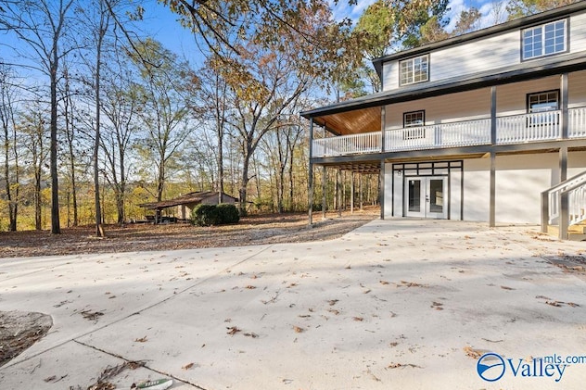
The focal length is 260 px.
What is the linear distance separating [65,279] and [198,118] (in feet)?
54.1

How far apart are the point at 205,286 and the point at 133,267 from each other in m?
2.37

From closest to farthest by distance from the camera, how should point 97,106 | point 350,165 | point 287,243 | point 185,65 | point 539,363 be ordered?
point 539,363
point 287,243
point 97,106
point 350,165
point 185,65

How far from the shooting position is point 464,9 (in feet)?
66.4

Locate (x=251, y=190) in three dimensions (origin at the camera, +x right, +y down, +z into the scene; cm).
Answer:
(-502, -56, 3204)

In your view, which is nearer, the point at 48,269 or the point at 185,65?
the point at 48,269

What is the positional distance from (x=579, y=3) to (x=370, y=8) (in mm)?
11420

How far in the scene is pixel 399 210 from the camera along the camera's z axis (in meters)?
12.4

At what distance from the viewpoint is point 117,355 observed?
7.37ft

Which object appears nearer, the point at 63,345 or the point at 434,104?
the point at 63,345

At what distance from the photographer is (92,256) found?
6780 millimetres

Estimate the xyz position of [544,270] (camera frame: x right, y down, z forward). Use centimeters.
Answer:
(405, 121, 426)

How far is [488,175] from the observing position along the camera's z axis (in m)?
10.7

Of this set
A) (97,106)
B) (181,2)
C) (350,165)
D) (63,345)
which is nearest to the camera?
(63,345)

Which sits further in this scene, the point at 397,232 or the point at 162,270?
the point at 397,232

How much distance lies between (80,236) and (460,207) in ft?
53.5

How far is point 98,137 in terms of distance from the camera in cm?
1130

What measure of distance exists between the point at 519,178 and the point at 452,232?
481 centimetres

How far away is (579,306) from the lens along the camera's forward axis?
115 inches

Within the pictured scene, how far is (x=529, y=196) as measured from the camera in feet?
32.8

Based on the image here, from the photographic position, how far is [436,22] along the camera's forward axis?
1903cm

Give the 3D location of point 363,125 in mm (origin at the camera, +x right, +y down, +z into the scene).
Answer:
(4293, -4270, 16236)

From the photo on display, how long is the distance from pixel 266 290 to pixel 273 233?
21.8ft
